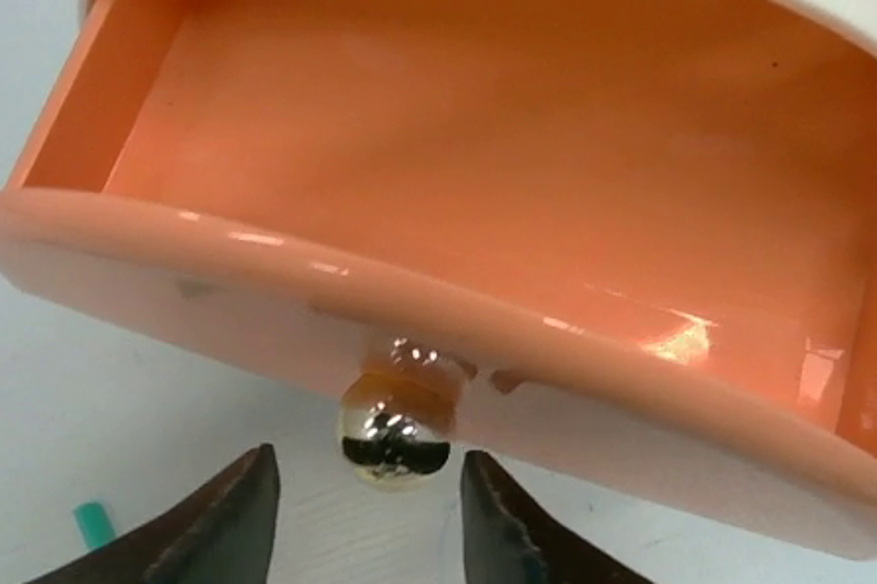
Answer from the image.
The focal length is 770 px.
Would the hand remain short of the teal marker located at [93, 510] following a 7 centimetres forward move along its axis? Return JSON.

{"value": true}

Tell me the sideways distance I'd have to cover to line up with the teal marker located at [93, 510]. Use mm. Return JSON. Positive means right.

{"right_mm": -134}

